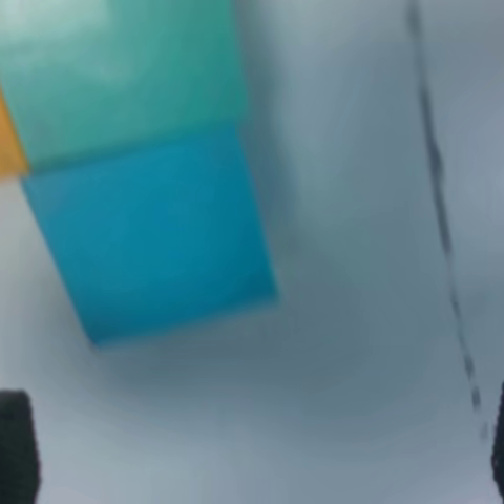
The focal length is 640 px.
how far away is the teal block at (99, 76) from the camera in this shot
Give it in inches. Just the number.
4.4

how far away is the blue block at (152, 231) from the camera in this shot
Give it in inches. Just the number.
4.8

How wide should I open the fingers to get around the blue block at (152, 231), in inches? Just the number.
1.6

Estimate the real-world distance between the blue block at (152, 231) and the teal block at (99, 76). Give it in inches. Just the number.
1.2

